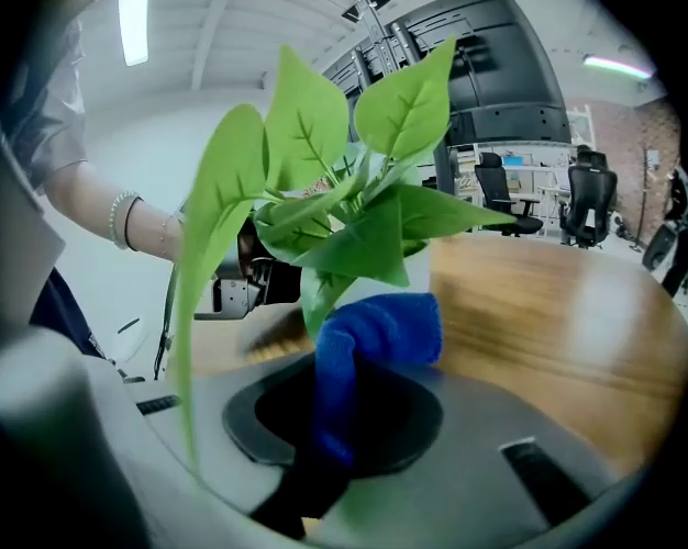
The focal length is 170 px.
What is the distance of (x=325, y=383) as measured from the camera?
0.08 metres

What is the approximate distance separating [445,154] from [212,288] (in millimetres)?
641

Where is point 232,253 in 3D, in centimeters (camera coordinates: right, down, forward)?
(-9.5, -1.8, 12.5)

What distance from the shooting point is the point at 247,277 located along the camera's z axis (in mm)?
152

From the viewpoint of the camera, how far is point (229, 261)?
0.410ft

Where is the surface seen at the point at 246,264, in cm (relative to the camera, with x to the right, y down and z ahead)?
(-9.4, -1.0, 14.7)

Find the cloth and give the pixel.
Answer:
[376, 332]

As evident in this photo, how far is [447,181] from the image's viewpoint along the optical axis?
0.43 m

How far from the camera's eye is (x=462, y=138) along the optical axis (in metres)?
0.39

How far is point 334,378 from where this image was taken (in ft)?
0.27

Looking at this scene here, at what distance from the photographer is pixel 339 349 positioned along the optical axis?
0.09 metres

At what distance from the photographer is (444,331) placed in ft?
0.46
